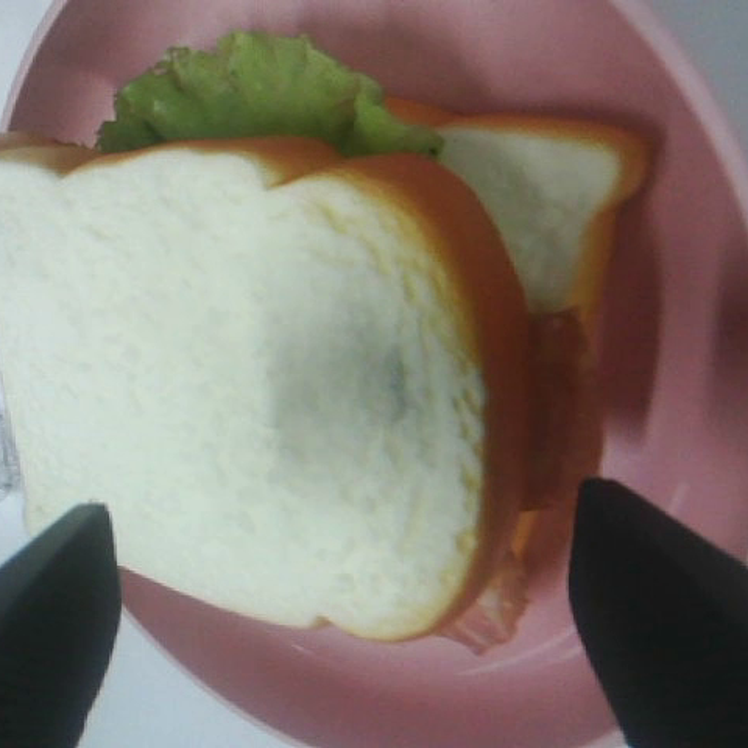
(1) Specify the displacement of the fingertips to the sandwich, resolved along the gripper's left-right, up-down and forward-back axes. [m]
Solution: Roughly 0.006 m to the left, 0.024 m up and 0.036 m forward.
